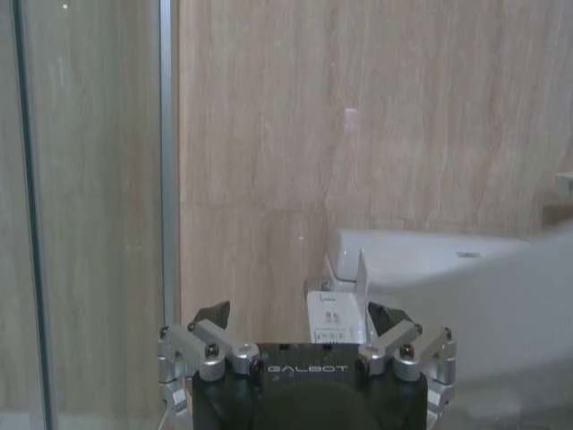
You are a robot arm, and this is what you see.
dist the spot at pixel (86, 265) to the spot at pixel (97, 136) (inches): 9.1
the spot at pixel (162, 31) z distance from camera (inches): 25.3
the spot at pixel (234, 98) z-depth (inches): 26.9
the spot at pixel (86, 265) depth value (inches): 27.3
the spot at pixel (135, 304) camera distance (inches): 27.3
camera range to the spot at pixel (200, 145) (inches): 27.2
